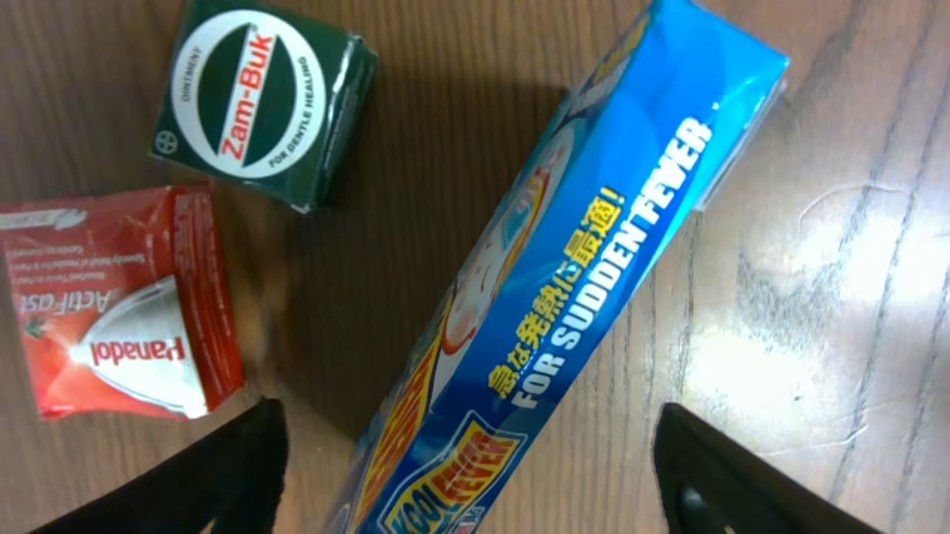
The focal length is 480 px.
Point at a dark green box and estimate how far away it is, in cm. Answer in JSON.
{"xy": [272, 68], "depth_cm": 16.1}
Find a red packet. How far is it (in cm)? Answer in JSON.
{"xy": [113, 257], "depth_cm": 16.6}
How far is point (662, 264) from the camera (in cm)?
18.4
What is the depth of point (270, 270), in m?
0.20
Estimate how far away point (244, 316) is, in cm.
20.4
